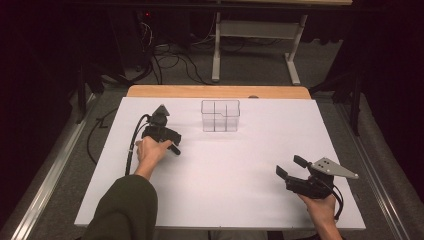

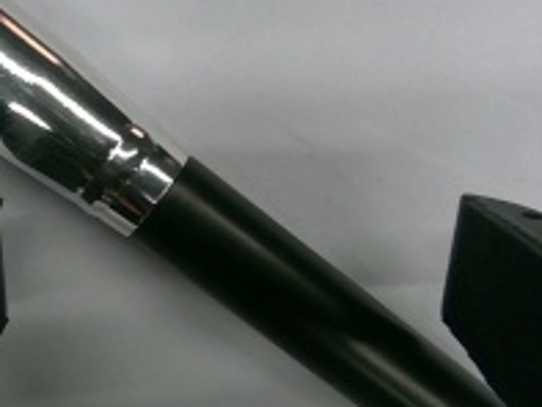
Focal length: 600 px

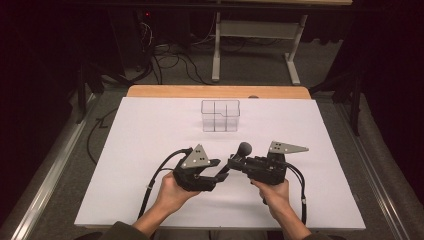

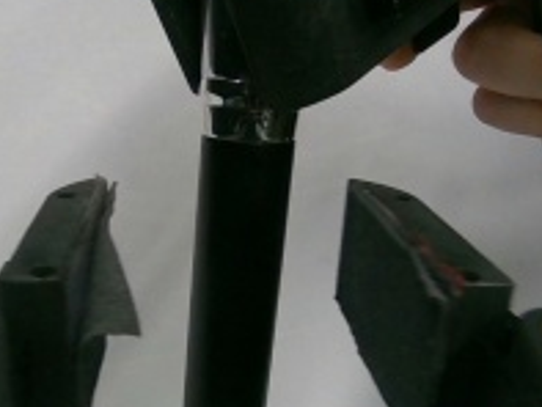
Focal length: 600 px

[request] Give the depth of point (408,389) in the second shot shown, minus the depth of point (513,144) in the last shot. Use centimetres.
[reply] -20.9
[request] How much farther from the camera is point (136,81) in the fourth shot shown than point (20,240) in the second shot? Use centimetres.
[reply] 20.2
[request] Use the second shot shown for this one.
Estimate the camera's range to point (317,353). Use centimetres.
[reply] 10.0
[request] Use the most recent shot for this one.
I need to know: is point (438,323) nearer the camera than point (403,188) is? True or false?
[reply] True.
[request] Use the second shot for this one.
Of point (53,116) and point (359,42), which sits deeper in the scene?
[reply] point (359,42)
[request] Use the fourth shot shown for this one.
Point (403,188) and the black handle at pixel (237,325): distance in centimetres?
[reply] 18.8
